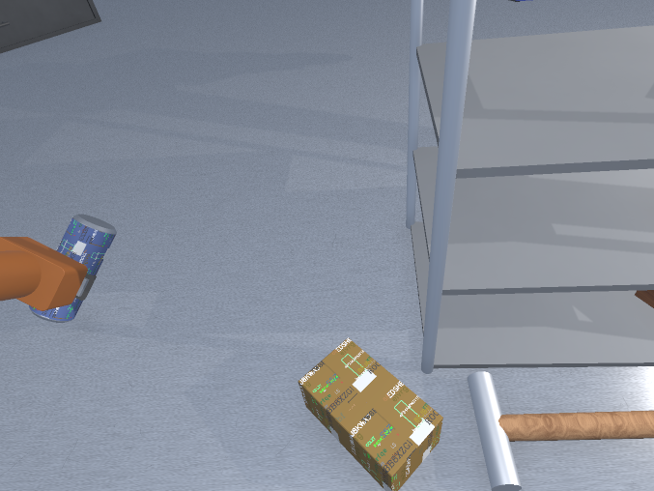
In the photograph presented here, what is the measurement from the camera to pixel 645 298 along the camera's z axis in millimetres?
509

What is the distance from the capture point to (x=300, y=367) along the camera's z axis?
1.685ft

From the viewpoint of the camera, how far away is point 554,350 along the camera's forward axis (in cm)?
48.2

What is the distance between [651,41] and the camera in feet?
1.379

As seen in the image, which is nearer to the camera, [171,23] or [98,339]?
[98,339]

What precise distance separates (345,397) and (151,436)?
0.745ft

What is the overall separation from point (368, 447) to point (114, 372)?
342 mm

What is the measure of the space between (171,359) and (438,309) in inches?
13.49

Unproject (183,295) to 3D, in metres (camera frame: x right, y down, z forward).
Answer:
(-0.207, 0.072, 0.620)

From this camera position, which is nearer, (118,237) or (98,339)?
(98,339)

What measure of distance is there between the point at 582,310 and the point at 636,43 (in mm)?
300

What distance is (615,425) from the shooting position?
1.317ft

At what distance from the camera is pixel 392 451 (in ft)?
1.234

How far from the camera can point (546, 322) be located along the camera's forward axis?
0.509 meters

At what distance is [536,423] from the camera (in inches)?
16.16

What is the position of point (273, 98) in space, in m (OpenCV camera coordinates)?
(-0.132, -0.367, 1.060)

